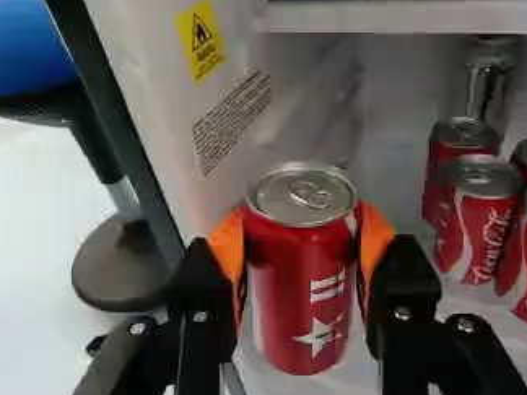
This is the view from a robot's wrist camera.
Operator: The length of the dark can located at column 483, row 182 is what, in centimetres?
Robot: 10.8 centimetres
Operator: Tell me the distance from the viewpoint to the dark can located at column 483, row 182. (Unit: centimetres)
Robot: 29.0 centimetres
